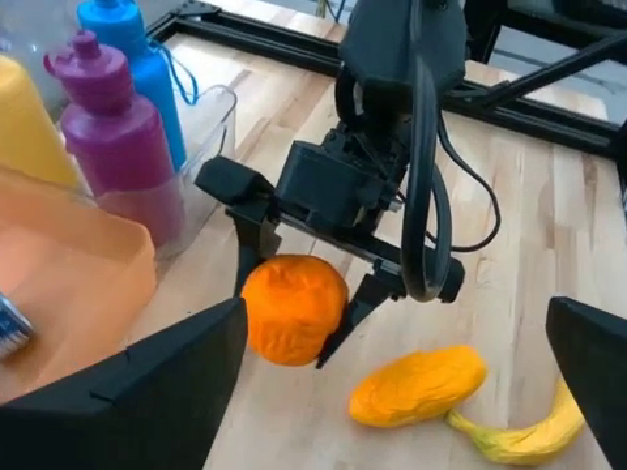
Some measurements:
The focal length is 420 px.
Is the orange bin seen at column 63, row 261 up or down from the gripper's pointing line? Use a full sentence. To aim directly at the orange bin seen at column 63, row 261, the end effector must shift, in its own frame, down.
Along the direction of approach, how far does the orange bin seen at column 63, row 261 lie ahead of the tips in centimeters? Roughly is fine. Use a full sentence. Along the tool axis, the orange bin seen at column 63, row 261 sits beyond the tool tip by 27 cm.
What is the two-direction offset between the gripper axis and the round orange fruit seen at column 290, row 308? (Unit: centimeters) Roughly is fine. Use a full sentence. To center the round orange fruit seen at column 290, row 308 on the tool axis, the gripper moves 5 cm left and 7 cm down.
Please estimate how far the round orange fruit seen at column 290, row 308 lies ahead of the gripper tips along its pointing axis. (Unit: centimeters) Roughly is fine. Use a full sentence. The fingertips would draw level with the round orange fruit seen at column 290, row 308 after a forward move of 14 cm.
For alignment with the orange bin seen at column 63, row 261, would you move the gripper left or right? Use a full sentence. Relative to the gripper, the orange bin seen at column 63, row 261 is on the left.
